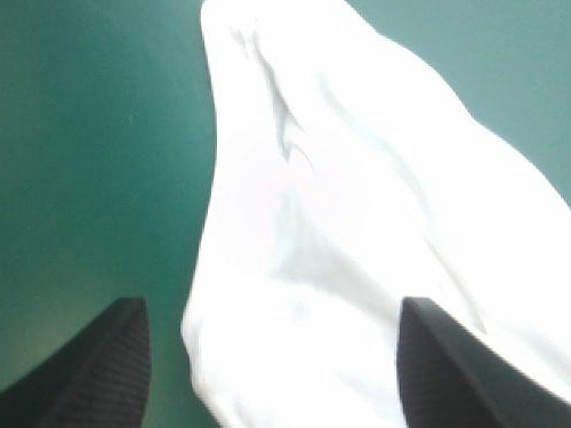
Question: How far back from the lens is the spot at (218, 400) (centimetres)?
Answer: 26.1

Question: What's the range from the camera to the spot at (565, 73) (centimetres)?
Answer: 26.1

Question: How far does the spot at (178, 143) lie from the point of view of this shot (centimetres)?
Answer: 26.1

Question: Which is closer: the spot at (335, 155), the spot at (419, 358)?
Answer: spot at (419, 358)

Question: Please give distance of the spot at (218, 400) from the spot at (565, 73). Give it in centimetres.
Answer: 21.7

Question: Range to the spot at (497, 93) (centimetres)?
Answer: 26.1

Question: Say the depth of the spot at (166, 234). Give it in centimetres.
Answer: 26.2

